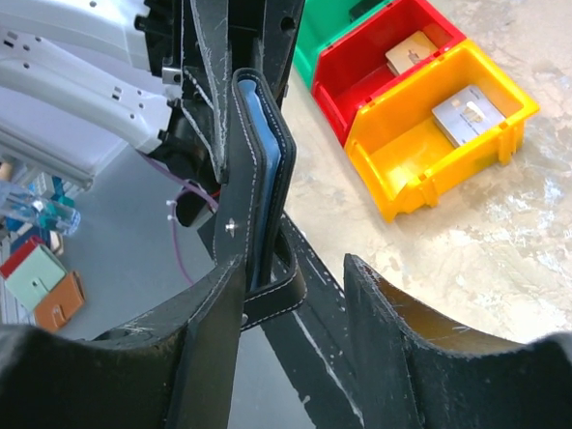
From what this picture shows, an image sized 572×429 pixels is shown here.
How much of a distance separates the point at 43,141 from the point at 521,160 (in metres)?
0.791

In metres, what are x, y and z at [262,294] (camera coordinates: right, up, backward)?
(-0.009, -0.032, -0.151)

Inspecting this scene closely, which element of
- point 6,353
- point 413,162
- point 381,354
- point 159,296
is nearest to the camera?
point 6,353

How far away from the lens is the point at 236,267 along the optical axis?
126 mm

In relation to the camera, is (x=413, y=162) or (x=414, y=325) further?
(x=413, y=162)

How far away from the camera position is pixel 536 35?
0.448m

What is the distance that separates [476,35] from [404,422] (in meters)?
0.550

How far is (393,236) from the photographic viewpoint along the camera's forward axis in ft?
1.467

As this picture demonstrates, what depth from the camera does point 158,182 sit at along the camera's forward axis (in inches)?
27.15

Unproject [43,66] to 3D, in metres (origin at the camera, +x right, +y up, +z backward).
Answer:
(-0.250, 0.153, -0.397)

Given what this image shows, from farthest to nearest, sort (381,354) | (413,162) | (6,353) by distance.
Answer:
(413,162) > (381,354) > (6,353)

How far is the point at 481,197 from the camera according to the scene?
16.26 inches

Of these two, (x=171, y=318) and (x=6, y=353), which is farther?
(x=171, y=318)

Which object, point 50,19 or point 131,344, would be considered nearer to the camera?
point 131,344

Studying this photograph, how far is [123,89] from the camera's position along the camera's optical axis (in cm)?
44.9

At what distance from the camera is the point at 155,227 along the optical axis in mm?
649

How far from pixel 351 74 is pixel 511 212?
11.11 inches

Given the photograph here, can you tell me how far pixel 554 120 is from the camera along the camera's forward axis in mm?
404

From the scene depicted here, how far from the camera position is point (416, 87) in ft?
1.385

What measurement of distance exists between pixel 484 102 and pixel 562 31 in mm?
137

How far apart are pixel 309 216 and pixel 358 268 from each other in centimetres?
39.2

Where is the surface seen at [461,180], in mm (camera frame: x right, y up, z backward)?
(198, 39, -423)

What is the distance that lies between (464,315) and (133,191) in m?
0.591
